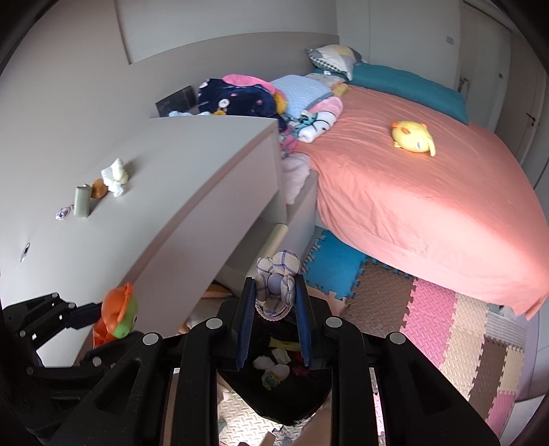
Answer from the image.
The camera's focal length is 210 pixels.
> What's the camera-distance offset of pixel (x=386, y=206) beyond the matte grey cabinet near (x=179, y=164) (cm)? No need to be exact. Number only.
38
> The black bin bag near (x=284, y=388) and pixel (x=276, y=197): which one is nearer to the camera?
pixel (x=276, y=197)
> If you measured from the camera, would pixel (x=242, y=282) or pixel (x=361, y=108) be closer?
pixel (x=242, y=282)
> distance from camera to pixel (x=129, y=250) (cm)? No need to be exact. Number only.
21
